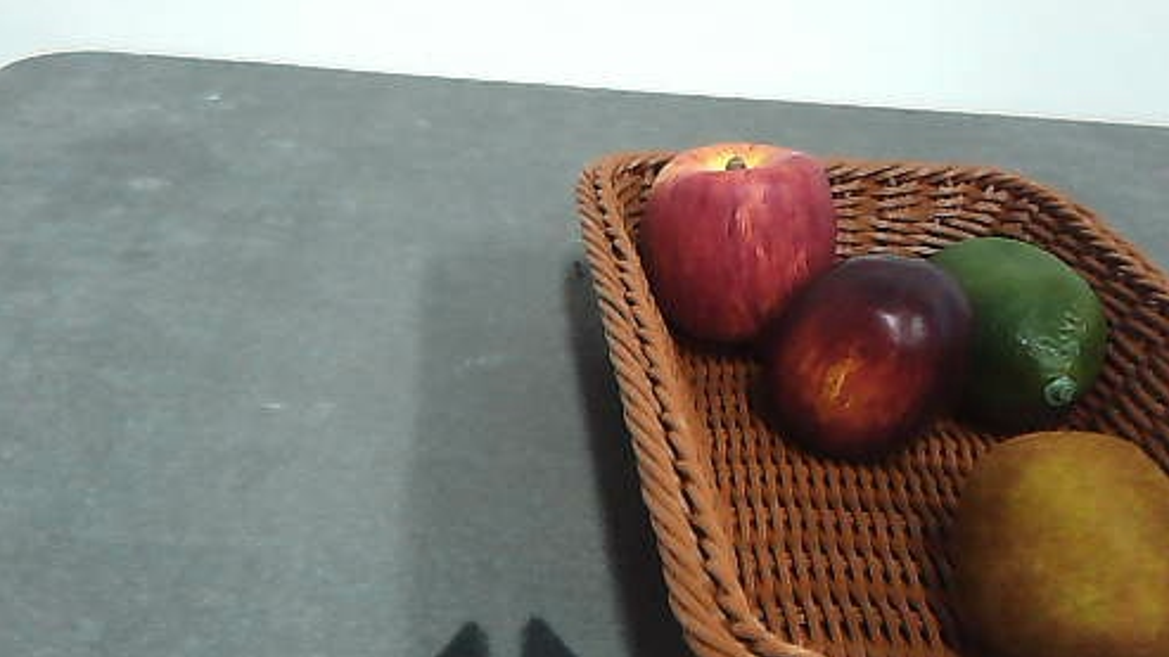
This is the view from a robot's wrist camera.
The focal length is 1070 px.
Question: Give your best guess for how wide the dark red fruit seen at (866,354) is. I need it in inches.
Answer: About 2.7 in.

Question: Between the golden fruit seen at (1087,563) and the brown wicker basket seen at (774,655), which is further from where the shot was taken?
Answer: The golden fruit.

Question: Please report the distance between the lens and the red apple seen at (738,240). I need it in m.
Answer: About 0.365 m.

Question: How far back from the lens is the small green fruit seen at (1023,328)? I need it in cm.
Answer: About 34.3 cm.

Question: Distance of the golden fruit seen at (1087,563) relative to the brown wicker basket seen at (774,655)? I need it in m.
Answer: About 0.096 m.

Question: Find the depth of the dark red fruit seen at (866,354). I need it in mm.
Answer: About 321 mm.

